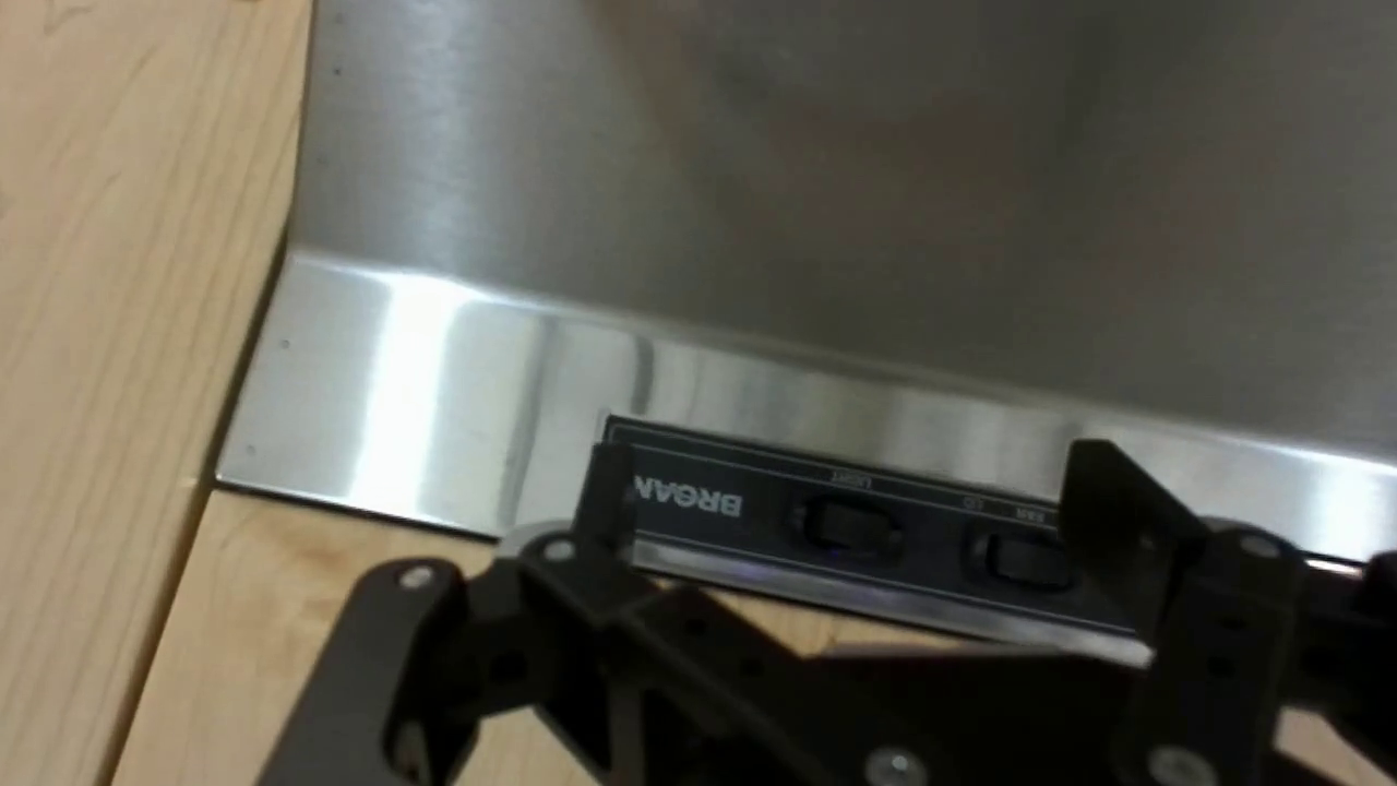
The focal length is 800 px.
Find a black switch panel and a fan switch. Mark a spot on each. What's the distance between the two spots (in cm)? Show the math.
Black switch panel: pixel (753, 507), depth ~ 21.1 cm
Fan switch: pixel (1026, 561), depth ~ 21.0 cm
Difference in the image plane ~ 7.3 cm
Depth difference = 21.1 - 21.0 = 0.1 cm
Straight-line distance = sqrt(difference in the image plane**2 + depth difference**2) = sqrt(7.3**2 + 0.1**2) = 7.3 cm
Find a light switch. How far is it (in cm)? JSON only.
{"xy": [852, 525], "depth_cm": 21.1}
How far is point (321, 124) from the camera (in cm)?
18.4
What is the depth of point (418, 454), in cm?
21.1
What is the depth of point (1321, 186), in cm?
15.6
